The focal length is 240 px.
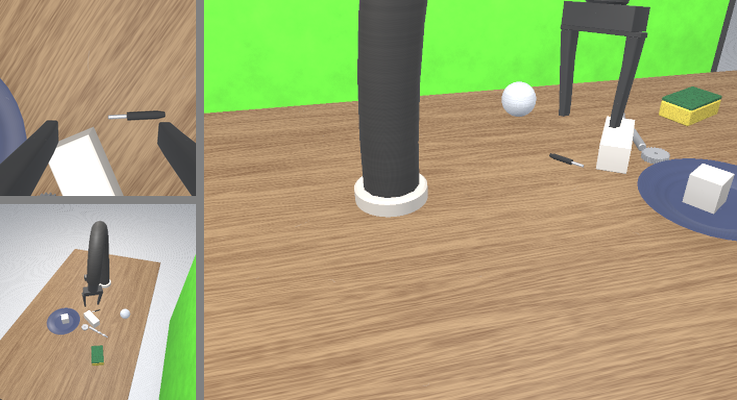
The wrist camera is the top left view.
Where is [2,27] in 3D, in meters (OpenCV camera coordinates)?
(-0.095, -0.071, 0.236)

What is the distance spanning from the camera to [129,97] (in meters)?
0.228

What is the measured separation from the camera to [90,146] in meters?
0.193

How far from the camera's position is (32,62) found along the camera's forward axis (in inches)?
9.25

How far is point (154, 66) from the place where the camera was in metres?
0.224

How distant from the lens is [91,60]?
0.229 m

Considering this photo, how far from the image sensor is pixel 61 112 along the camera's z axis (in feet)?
0.771

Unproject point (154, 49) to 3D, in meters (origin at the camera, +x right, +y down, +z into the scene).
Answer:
(0.054, -0.045, 0.223)

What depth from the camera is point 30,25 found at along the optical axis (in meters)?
0.233

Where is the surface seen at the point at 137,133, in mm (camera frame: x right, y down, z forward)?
(38, 35, 229)

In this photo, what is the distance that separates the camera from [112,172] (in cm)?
22.9

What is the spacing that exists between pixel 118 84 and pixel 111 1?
7.9 cm

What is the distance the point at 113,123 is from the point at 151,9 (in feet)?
0.370

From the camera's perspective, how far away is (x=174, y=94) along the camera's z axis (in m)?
0.224
